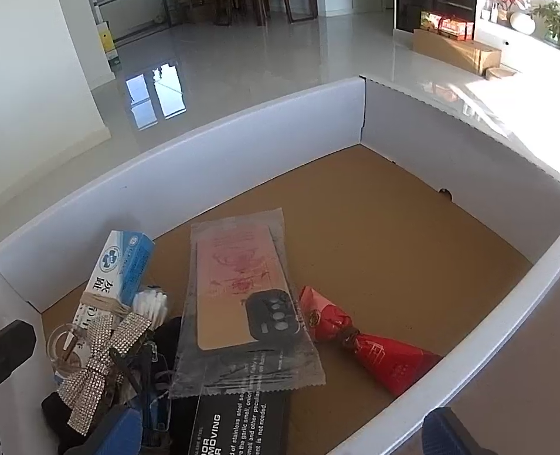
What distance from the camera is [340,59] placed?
2654 mm

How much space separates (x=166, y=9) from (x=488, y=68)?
3.795m

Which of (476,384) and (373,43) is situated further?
(373,43)

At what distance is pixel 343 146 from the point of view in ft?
1.501

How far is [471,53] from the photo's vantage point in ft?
7.631

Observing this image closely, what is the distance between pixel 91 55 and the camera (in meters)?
2.853

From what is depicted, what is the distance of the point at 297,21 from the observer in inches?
146.79

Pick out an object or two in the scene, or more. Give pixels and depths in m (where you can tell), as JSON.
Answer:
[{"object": "black packet", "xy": [240, 437], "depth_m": 0.197}, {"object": "red pouch", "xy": [366, 346], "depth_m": 0.253}, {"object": "clear bag", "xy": [244, 305]}]

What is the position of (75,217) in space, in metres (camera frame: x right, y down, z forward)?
(-0.191, -0.019, 0.305)

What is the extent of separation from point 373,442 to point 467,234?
0.276 m

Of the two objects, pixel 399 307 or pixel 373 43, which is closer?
pixel 399 307

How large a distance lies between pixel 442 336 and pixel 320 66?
8.718ft

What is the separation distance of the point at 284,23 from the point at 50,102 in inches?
111.31

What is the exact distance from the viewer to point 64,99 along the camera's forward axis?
1.875 metres

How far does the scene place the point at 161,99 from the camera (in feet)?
8.040

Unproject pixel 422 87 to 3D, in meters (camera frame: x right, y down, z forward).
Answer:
(0.939, -0.997, 2.202)

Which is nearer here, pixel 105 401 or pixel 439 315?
pixel 105 401

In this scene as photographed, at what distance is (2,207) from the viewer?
1.825 m
